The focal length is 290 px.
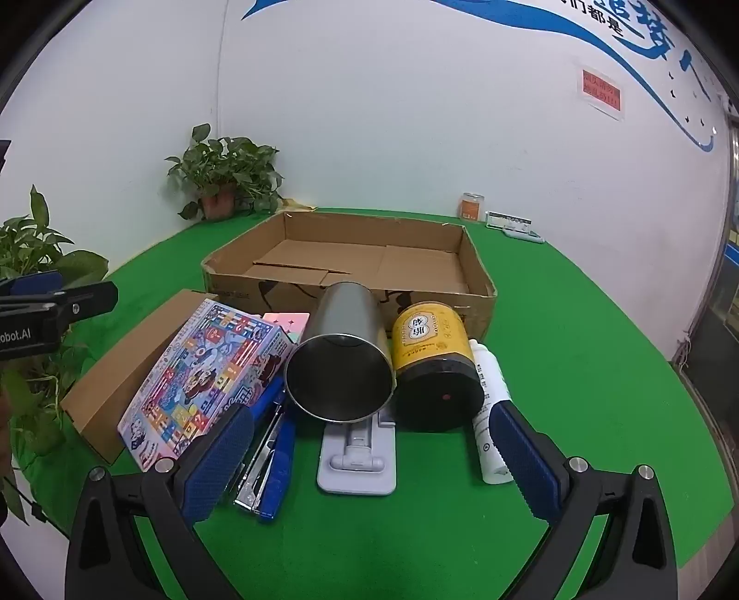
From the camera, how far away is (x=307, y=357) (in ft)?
0.747

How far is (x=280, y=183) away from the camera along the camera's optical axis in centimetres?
105.9

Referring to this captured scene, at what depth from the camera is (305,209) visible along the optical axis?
3.624ft

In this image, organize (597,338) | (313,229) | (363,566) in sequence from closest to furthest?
1. (363,566)
2. (597,338)
3. (313,229)

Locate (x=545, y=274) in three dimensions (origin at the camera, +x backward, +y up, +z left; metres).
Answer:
(-0.634, 0.115, -0.444)

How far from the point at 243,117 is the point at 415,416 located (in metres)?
1.291

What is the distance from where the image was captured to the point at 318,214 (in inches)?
25.88

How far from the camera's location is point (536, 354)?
1.219ft

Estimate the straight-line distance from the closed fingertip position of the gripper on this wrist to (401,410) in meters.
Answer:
0.141

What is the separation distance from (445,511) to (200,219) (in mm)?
1330

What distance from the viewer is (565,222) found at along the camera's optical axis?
3.197ft

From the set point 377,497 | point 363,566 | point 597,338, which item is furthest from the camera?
point 597,338

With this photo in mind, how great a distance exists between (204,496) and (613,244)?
1.552 metres

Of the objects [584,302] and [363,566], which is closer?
[363,566]

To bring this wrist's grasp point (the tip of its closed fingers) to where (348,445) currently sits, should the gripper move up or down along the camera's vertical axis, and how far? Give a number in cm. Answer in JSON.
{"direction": "down", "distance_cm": 7.6}

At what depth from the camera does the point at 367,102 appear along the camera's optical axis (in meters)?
0.848

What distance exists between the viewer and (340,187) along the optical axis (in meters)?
1.066

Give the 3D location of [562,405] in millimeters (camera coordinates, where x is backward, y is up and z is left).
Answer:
(-291, -107, -237)

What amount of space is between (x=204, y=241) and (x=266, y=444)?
2.661 ft

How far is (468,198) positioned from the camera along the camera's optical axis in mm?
970

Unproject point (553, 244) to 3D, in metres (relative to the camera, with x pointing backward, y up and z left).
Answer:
(-1.041, 0.325, -0.788)

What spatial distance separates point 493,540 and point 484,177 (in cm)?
112.1

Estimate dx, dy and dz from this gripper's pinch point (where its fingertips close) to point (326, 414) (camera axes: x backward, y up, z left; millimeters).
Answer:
(-106, -46, 41)

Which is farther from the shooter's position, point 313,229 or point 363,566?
point 313,229

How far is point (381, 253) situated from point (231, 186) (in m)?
0.762

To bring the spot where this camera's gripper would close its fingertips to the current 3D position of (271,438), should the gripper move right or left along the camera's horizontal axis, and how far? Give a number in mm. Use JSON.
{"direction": "left", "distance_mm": 89}

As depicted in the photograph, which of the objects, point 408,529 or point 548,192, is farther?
point 548,192
